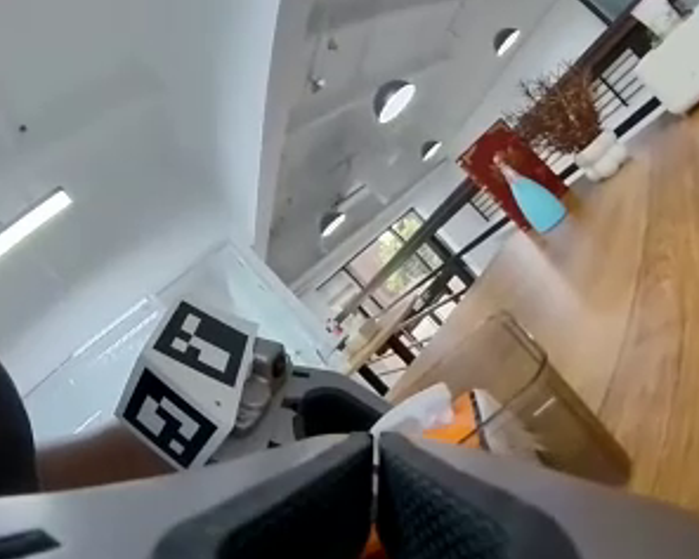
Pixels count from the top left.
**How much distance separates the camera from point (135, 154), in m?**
3.149m

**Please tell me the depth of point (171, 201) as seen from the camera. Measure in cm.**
375.2cm

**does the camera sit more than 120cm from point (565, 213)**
No

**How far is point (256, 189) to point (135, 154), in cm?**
145.9cm

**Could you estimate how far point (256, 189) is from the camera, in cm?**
288.7cm

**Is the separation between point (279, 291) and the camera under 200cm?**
No

